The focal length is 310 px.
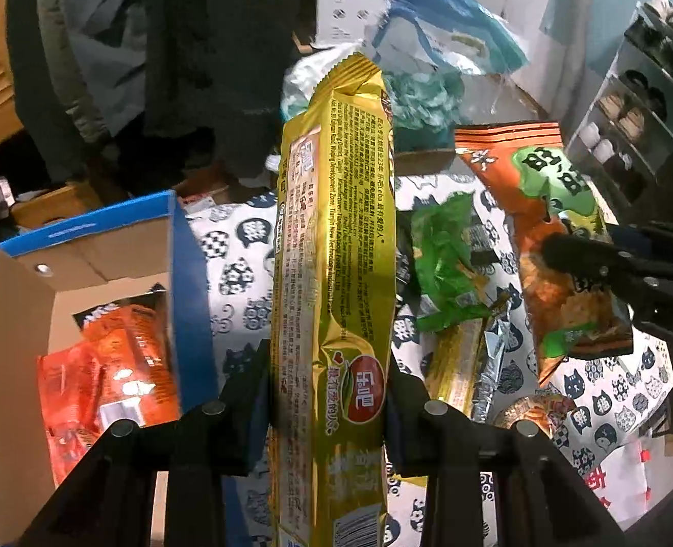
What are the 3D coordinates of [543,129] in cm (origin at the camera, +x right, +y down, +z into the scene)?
(14.2, -9.6, 16.3)

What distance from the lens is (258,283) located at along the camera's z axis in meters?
0.292

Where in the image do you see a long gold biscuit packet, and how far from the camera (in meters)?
(334, 255), 0.084 meters

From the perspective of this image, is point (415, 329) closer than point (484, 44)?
Yes

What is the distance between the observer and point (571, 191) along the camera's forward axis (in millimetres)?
132

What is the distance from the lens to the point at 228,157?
400mm

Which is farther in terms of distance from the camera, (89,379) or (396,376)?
(89,379)

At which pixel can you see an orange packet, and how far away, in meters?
(119, 372), 0.179 meters

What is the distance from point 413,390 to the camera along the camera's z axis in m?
0.088

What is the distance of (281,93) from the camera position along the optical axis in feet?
1.247

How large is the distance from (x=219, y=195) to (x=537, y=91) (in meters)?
1.683

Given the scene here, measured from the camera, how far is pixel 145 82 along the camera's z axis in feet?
1.251

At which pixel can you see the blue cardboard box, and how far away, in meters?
(84, 280), 0.265 meters

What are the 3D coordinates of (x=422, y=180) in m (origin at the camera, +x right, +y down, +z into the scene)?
(0.108, -0.114, 0.366)

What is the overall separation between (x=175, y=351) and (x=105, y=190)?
27.56 inches

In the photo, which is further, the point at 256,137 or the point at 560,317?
the point at 256,137

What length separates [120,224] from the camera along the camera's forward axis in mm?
217

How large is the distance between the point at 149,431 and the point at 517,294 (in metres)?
0.379

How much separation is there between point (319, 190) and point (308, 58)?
0.508 m

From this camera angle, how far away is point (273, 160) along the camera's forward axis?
0.455 meters
